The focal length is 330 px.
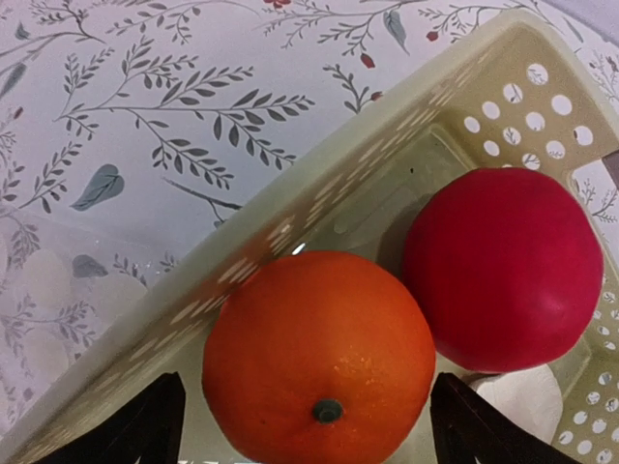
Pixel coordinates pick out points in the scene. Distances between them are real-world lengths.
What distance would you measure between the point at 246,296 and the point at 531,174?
0.330 ft

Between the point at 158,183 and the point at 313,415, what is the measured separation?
122 mm

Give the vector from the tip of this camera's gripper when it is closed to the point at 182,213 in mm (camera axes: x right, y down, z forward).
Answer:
(-57, -58, 49)

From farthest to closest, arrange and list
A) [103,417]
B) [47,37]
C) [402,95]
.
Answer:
[47,37], [103,417], [402,95]

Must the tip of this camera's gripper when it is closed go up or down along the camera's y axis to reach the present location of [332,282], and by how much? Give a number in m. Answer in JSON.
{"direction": "up", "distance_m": 0.037}

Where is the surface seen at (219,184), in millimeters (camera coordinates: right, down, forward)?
(-40, -20, 146)

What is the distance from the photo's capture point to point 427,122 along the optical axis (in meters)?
0.143

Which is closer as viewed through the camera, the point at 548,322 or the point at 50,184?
the point at 548,322

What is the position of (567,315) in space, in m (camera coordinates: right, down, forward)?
(0.079, 0.027, 0.076)

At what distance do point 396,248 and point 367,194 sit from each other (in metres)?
0.028

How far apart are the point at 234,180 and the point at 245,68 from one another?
61 millimetres

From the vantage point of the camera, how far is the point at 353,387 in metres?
0.070

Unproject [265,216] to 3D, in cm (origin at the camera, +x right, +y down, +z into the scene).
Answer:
(-0.8, -0.2, 6.3)

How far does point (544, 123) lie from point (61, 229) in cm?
22.5

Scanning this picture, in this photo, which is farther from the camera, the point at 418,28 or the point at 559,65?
the point at 418,28

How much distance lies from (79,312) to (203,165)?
96 millimetres

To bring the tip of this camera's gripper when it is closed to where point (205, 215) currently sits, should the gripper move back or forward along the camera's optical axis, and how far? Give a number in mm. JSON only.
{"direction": "forward", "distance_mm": 50}

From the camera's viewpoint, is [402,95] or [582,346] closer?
[402,95]

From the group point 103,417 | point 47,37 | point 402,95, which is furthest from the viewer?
point 47,37

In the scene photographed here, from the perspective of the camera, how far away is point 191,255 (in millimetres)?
60

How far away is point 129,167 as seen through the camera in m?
0.143

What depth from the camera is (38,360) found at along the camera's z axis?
4.92 inches

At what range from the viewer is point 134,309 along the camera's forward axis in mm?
58

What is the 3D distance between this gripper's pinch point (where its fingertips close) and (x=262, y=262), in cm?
4.4

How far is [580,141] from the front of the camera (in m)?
0.093

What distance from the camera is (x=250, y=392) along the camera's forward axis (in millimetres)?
73

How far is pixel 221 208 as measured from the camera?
5.69 inches
